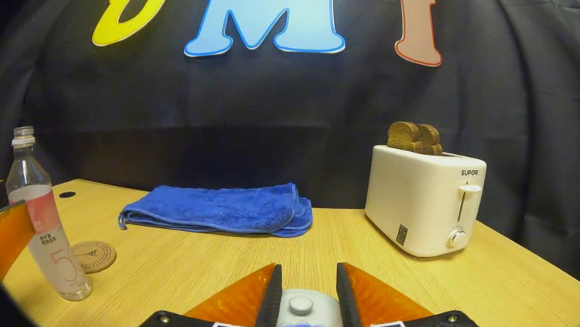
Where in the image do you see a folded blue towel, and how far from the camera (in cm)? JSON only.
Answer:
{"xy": [217, 208], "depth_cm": 39.2}

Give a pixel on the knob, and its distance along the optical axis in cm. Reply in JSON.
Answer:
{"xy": [301, 304], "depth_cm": 10.7}

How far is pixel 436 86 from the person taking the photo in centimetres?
45.1

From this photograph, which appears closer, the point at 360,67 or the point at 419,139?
the point at 419,139

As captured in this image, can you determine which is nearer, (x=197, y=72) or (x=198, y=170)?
(x=197, y=72)

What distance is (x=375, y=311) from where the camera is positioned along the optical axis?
7.7cm

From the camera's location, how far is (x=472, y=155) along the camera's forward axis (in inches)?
17.89

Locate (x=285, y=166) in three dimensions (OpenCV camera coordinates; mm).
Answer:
(-9, 6, 482)

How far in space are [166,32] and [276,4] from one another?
272 millimetres

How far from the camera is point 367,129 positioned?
1.531ft

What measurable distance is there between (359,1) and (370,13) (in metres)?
0.046

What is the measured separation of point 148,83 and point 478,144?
0.827 metres

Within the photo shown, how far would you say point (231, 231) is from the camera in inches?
13.84

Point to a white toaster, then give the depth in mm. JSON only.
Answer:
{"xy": [423, 200], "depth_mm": 262}

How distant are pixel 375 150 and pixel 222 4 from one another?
0.514 meters

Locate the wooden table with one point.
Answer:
[496,285]

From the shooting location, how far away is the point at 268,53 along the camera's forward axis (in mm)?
432

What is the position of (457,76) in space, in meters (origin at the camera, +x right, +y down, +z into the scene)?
(0.432, -0.263, 0.446)

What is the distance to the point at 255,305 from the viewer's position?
8.8 centimetres

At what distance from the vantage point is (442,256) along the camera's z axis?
10.49 inches

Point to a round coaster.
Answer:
(93, 256)

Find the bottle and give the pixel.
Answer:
[42, 225]

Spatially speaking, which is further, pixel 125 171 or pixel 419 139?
pixel 125 171
